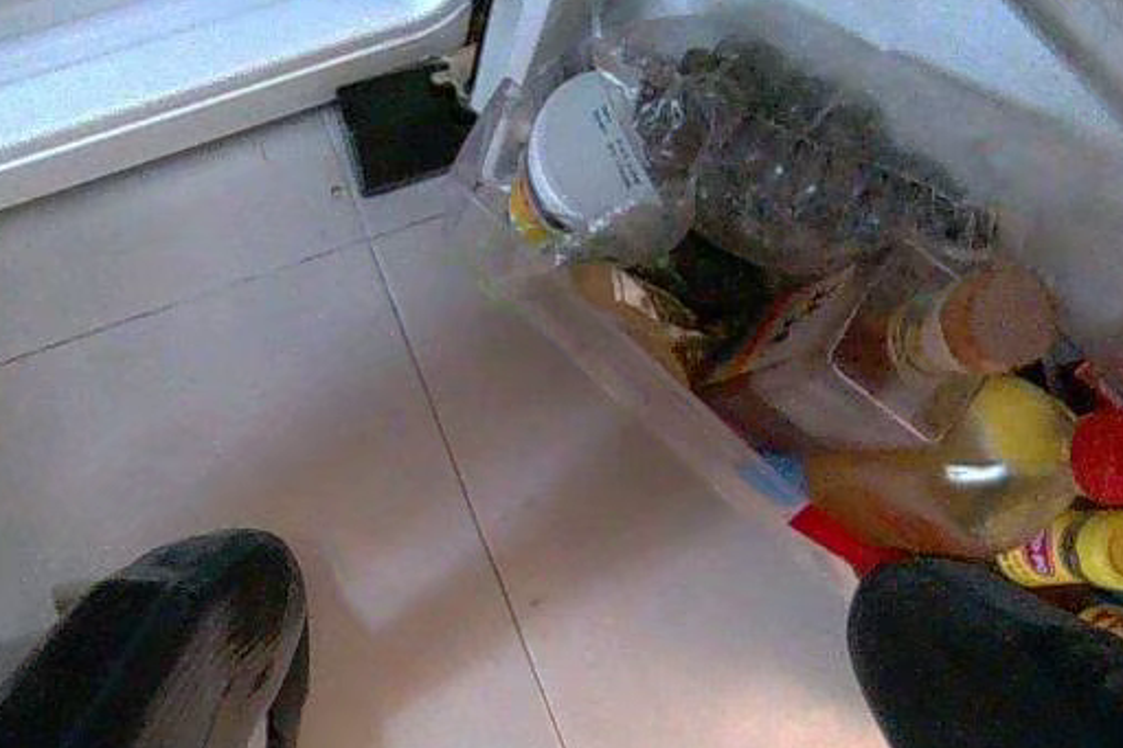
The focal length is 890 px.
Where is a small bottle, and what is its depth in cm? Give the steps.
Position in the image: (1108, 549)
Endpoints: (1082, 512), (1082, 582)
Apparent size = 582 - 512 = 70 px
True size ≈ 3.0 cm
Depth = focal length × true size / apparent size = 890 × 3.0 / 70 = 38.1 cm
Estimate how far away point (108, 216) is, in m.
0.602
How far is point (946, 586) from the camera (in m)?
0.088
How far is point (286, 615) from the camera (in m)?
0.101
